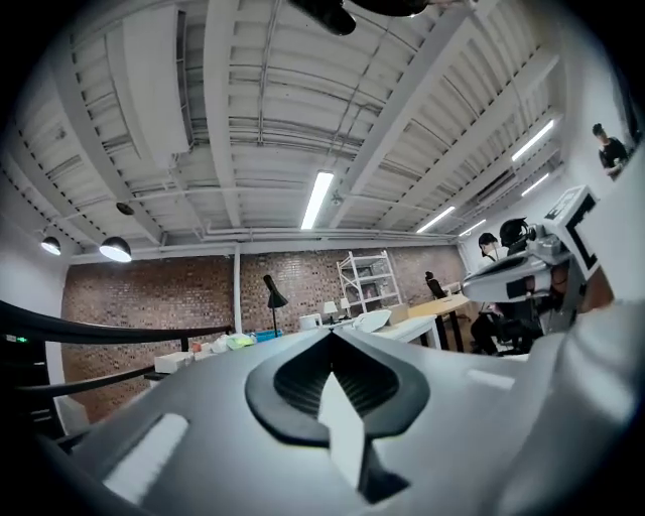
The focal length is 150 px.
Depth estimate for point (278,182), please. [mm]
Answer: About 2188 mm from the camera.
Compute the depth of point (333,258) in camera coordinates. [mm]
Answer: I'd say 3496 mm.
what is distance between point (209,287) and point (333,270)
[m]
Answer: Around 2.53 m.
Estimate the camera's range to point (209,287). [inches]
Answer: The camera is 94 in from point (209,287).
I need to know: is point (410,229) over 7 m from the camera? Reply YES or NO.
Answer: NO
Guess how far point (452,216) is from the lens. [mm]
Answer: The camera is 3950 mm from point (452,216).
